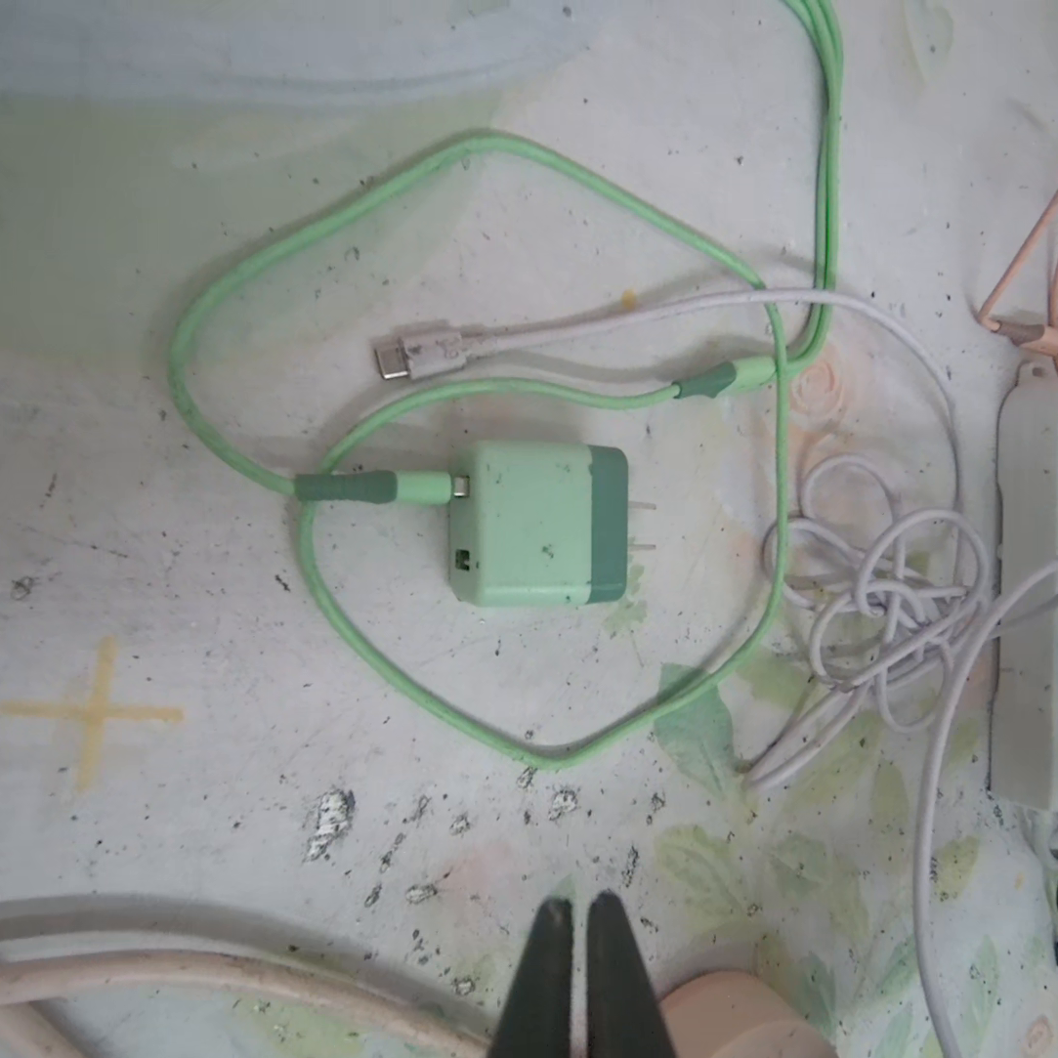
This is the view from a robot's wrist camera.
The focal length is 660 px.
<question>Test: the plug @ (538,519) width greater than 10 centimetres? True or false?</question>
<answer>False.</answer>
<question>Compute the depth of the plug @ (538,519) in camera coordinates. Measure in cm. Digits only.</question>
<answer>17.1</answer>
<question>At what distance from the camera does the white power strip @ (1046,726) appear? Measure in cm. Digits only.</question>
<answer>30.5</answer>
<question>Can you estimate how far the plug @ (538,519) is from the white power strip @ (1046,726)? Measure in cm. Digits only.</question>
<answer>27.6</answer>
